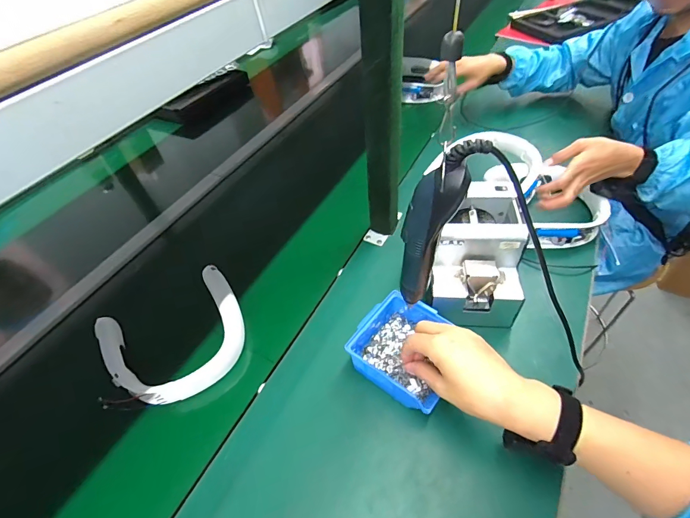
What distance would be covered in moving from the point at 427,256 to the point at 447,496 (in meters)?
0.287

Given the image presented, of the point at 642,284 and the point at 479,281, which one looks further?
the point at 642,284

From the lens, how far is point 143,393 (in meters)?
0.523

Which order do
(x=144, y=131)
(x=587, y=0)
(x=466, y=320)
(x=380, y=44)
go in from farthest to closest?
1. (x=587, y=0)
2. (x=144, y=131)
3. (x=466, y=320)
4. (x=380, y=44)

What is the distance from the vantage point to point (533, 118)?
42.23 inches

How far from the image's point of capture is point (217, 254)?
5.419 ft

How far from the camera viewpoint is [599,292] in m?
1.003

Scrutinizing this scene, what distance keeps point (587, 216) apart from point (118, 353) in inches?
34.36

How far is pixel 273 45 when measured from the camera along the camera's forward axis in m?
1.621

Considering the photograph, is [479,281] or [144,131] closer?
[479,281]

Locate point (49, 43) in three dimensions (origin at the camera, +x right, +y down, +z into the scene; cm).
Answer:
(-16.0, -11.6, 19.5)

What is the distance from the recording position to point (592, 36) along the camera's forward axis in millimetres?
911

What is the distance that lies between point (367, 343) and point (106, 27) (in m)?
0.456

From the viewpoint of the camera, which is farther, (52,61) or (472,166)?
(472,166)

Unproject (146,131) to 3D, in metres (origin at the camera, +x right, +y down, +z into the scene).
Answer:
(-0.660, -0.422, 1.203)

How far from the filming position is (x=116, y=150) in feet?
3.705

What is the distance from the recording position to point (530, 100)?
106.2 centimetres

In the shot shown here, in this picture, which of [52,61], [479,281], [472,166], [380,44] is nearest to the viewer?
[52,61]

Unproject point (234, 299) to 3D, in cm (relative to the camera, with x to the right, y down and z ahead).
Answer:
(-18.4, 6.8, 60.3)

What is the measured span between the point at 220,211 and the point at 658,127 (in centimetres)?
148.4

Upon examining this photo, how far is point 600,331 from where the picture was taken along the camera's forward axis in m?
1.495

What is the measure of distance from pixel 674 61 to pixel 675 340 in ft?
4.454

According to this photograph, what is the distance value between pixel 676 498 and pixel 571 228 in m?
0.414
